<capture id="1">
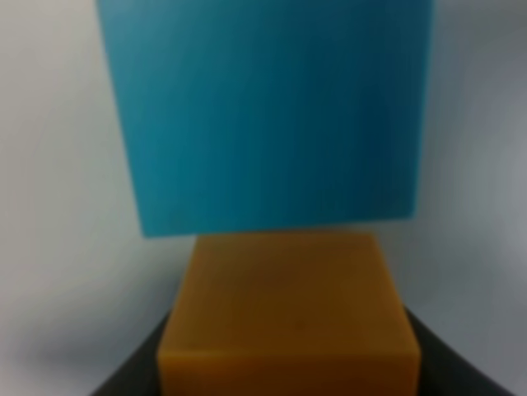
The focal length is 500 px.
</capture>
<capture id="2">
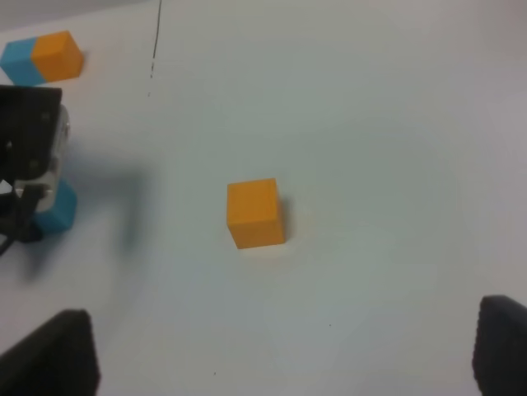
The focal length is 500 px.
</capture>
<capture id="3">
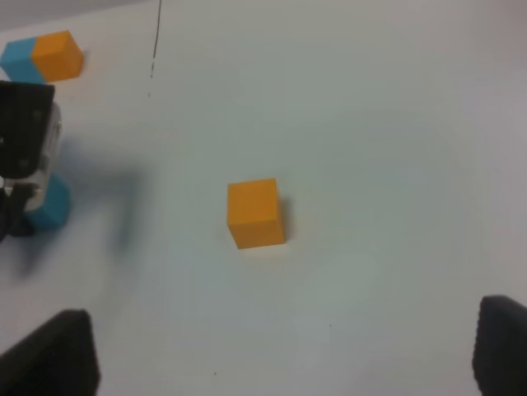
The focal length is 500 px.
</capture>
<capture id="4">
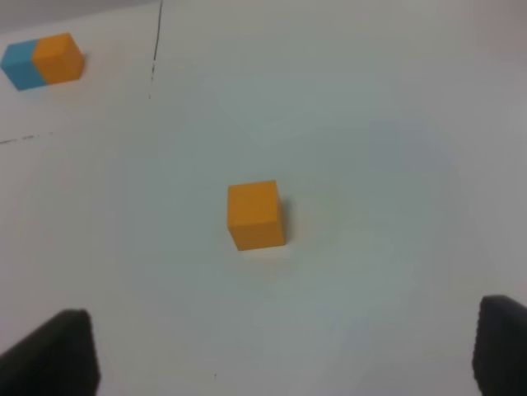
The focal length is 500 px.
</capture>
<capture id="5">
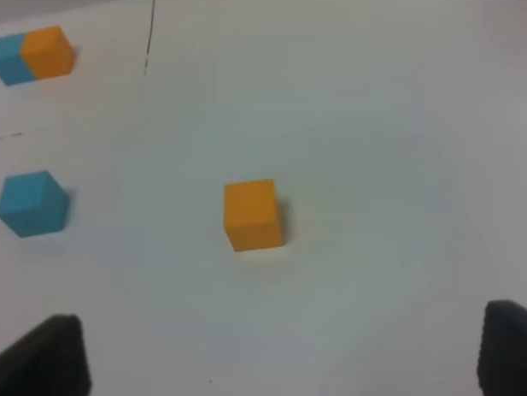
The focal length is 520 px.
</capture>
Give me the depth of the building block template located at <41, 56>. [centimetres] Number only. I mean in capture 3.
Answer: 48.3
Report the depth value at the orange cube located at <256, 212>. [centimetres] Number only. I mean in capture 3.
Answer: 33.2
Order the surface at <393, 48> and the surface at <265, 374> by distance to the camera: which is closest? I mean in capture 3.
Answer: surface at <265, 374>
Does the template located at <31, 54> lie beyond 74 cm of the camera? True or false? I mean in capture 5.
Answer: false
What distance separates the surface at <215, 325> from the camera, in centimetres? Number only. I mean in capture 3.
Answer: 32.6
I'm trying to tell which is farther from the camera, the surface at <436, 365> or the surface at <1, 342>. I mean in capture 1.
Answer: surface at <1, 342>
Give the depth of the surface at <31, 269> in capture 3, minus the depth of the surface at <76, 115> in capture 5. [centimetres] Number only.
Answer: -9.6
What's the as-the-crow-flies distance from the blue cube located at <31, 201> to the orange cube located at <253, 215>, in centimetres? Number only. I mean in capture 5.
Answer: 15.7
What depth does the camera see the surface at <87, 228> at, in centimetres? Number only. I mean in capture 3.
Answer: 38.4
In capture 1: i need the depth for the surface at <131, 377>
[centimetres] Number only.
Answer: 10.7
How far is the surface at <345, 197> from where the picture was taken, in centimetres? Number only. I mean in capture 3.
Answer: 37.8
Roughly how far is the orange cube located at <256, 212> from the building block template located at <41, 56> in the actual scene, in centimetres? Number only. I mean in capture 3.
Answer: 29.4
